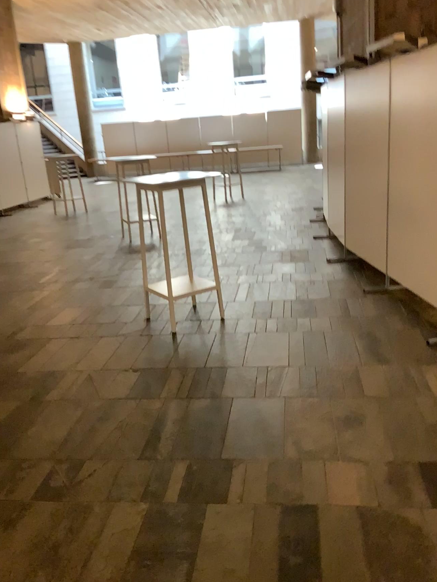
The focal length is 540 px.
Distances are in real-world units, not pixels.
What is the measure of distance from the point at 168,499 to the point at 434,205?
2612 mm

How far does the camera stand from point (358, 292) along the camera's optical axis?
466 centimetres

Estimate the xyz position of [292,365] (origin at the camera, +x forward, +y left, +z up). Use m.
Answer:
(3.42, -0.47, -0.47)

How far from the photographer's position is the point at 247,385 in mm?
3224

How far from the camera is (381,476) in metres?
2.33

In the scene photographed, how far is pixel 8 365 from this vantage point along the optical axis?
12.5 feet

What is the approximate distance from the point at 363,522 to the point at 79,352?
244 centimetres

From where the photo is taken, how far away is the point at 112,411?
3077 millimetres

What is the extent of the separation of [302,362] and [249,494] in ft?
4.19

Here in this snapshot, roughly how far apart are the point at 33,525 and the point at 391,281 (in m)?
3.53

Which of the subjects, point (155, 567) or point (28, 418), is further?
point (28, 418)

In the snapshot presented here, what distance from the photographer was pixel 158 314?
4.54 meters

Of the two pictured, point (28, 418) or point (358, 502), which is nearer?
point (358, 502)

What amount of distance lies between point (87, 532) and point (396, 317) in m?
2.73

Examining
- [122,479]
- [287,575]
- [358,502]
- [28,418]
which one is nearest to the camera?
[287,575]

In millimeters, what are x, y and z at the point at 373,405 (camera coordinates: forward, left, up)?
(2882, -825, -612)

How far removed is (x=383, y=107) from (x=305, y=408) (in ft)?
9.06

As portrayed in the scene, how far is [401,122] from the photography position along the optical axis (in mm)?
4104

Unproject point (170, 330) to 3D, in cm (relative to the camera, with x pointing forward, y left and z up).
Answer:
(418, 37, -30)

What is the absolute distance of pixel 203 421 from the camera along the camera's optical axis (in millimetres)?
2891

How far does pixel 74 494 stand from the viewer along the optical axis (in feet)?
7.86

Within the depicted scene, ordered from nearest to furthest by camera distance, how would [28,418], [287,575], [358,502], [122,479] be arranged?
[287,575]
[358,502]
[122,479]
[28,418]
